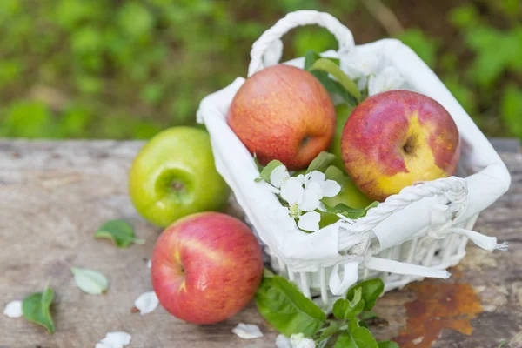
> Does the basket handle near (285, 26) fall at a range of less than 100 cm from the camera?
yep
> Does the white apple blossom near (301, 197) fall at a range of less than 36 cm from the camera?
nope
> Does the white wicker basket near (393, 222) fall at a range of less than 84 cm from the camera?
yep
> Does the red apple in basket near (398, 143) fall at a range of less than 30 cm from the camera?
nope
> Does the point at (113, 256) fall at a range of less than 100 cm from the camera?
yep
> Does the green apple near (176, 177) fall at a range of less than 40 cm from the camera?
nope
